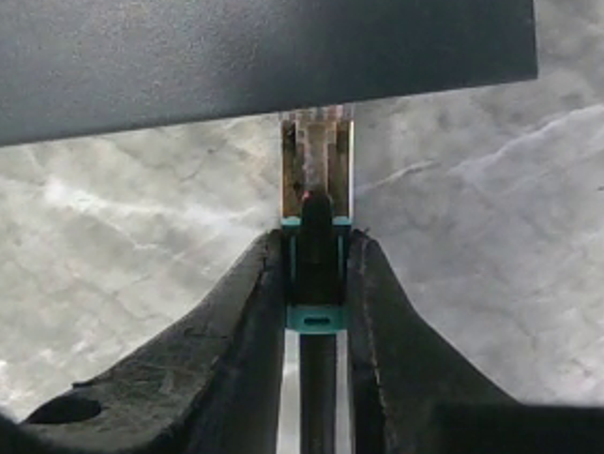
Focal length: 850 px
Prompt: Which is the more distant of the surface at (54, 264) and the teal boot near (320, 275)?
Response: surface at (54, 264)

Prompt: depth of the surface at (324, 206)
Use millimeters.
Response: 133

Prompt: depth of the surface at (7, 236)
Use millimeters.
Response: 161

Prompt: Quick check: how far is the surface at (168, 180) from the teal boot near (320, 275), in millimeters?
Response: 34

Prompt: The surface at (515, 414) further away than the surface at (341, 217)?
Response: No

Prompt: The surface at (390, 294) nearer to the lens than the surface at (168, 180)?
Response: Yes

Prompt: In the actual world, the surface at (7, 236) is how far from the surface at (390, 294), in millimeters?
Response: 82

